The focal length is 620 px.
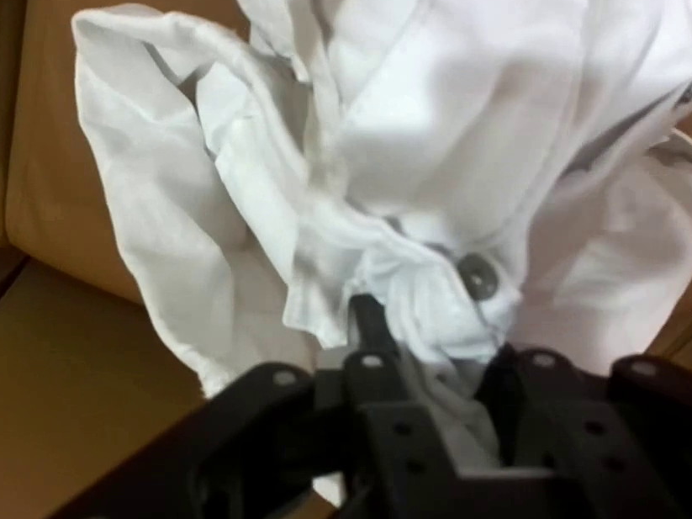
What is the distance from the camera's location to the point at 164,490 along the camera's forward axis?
0.09m

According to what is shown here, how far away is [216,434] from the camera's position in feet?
0.33

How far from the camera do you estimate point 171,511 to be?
84 mm

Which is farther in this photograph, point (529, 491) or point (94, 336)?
point (94, 336)

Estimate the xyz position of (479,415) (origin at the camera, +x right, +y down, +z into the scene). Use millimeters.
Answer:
(30, 35, 140)

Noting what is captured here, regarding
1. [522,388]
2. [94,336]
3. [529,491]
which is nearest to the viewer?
[529,491]

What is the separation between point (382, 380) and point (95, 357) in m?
0.44

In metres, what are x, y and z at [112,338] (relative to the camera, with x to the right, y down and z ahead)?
(-0.202, 0.068, 0.519)

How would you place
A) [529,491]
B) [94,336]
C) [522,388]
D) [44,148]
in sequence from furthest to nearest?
[94,336] > [44,148] > [522,388] > [529,491]

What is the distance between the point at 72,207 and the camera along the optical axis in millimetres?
471

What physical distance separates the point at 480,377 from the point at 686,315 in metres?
0.48

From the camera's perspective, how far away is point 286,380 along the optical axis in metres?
0.12

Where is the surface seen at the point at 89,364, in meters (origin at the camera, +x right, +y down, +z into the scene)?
(-0.212, 0.087, 0.493)

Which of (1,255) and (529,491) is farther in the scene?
(1,255)

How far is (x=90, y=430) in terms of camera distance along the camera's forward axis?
0.46 meters

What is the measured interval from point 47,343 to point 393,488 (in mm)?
482

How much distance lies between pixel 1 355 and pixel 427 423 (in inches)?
18.55

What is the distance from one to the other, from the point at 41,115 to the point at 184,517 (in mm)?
425

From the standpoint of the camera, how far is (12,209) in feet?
1.59

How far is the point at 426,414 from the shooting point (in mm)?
103

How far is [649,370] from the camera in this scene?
12.4cm

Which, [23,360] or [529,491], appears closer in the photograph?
[529,491]

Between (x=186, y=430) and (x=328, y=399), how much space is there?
0.03 meters
